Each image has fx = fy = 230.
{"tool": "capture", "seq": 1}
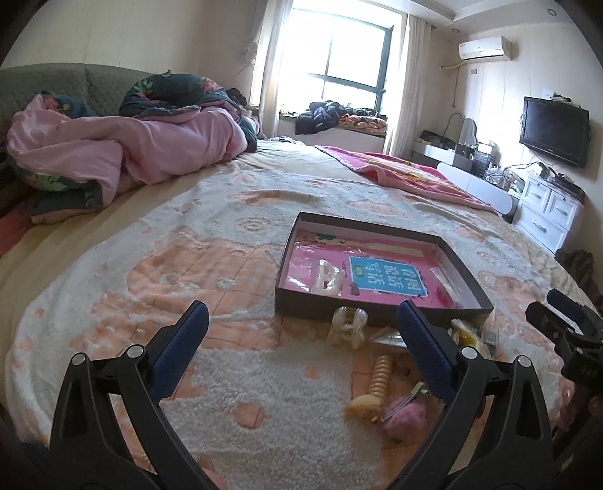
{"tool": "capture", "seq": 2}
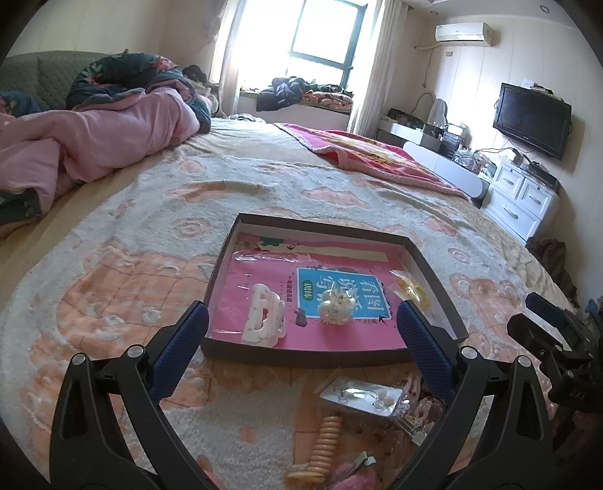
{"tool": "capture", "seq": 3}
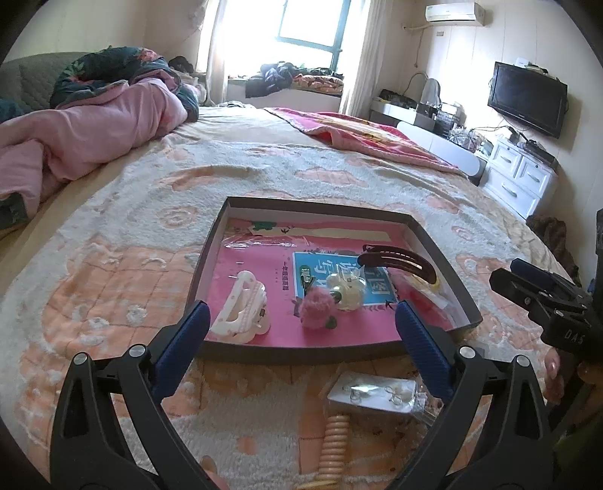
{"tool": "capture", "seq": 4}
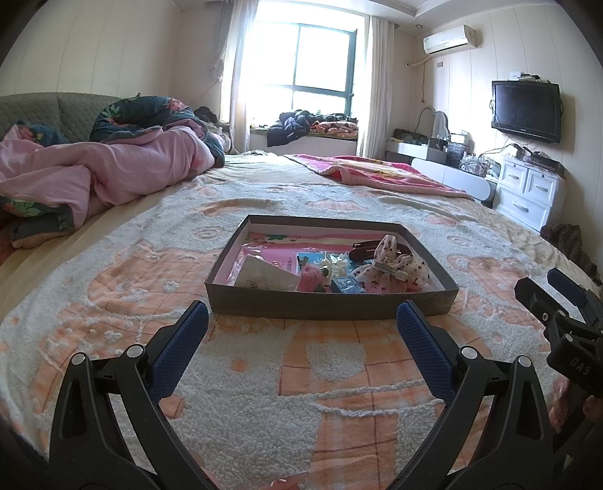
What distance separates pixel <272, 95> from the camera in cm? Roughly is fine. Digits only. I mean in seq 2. 232
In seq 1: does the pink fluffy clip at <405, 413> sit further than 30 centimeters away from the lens no
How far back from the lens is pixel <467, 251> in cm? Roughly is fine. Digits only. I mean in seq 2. 49
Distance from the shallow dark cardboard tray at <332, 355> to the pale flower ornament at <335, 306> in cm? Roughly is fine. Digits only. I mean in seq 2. 7
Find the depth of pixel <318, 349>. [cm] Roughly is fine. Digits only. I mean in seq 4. 20
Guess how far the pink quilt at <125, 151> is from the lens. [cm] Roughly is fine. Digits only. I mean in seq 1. 47
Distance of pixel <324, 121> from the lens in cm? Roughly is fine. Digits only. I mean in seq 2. 259
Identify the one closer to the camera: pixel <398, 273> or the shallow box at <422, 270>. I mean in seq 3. shallow box at <422, 270>
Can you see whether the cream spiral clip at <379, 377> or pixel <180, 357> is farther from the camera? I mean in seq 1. cream spiral clip at <379, 377>
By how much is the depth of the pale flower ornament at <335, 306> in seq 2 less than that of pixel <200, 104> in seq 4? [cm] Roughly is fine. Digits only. 204
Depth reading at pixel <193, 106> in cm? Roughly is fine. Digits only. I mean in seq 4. 228
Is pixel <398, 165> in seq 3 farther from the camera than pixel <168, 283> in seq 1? yes
